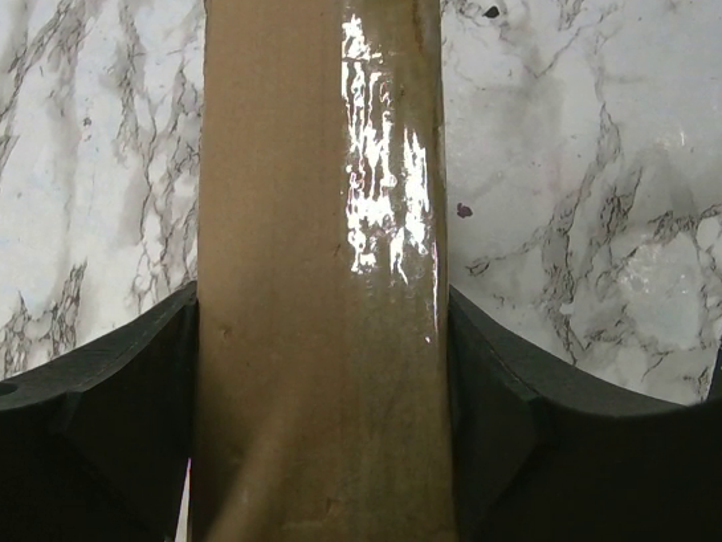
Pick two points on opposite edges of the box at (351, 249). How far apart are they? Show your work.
Actual size ≈ 6.0 cm
Endpoints: (199, 249), (445, 249)
Size in the image = 445 − 199 = 246 px
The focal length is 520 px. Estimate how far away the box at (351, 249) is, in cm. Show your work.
Depth = focal length × actual size / size in the image = 520 × 6.0 / 246 = 12.7 cm
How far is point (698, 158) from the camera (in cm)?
27.3
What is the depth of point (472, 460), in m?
0.101
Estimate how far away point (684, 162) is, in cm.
27.4
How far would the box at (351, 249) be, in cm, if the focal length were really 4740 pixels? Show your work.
Depth = focal length × actual size / size in the image = 4740 × 6.0 / 246 = 115.6 cm
